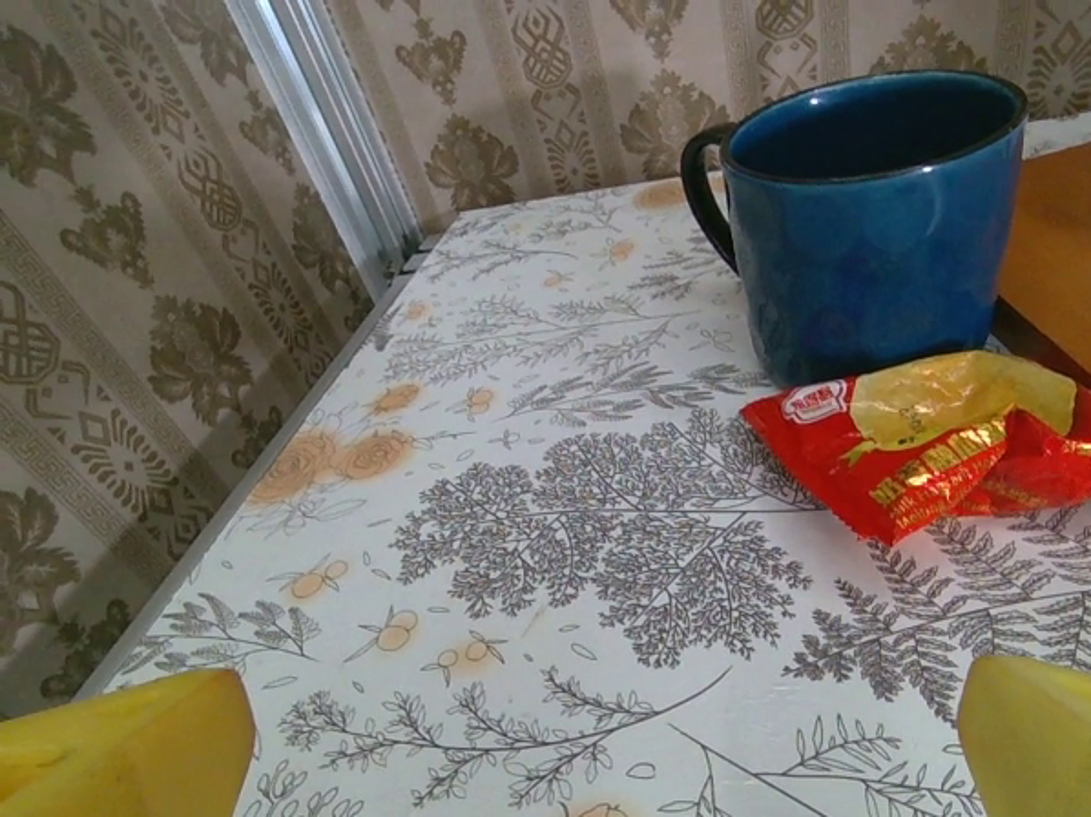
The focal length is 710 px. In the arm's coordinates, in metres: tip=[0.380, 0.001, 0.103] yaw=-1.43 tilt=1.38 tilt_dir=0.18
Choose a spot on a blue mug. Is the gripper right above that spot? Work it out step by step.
Blue mug: pixel (867, 210)
Spot straight below the gripper: below the picture
Error right in the picture ≈ 0.076 m
Error up in the picture ≈ 0.140 m
Picture right, in the arm's axes = (cos(yaw), sin(yaw)) = (cos(-1.43), sin(-1.43)) = (0.140, -0.990)
Picture up, in the arm's axes = (-sin(yaw), cos(yaw)) = (0.990, 0.140)
Move = error right · picture right + error up · picture up = 0.076 · (0.140, -0.990) + 0.140 · (0.990, 0.140) = (0.149, -0.056) m
New position = tip + move = (0.380, 0.001) + (0.149, -0.056) = (0.529, -0.055) m
Length of the move = √(0.149² + (-0.056)²) = 0.159 m
Lined up (within 0.02 m)? 0.159 ≥ 0.02, so no
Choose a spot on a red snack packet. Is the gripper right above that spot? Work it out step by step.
Red snack packet: pixel (949, 447)
Spot straight below the gripper: below the picture
Error right in the picture ≈ 0.081 m
Error up in the picture ≈ 0.089 m
Picture right, in the arm's axes = (cos(yaw), sin(yaw)) = (cos(-1.43), sin(-1.43)) = (0.140, -0.990)
Picture up, in the arm's axes = (-sin(yaw), cos(yaw)) = (0.990, 0.140)
Move = error right · picture right + error up · picture up = 0.081 · (0.140, -0.990) + 0.089 · (0.990, 0.140) = (0.099, -0.068) m
New position = tip + move = (0.380, 0.001) + (0.099, -0.068) = (0.479, -0.067) m
Length of the move = √(0.099² + (-0.068)²) = 0.120 m
Lined up (within 0.02 m)? 0.120 ≥ 0.02, so no
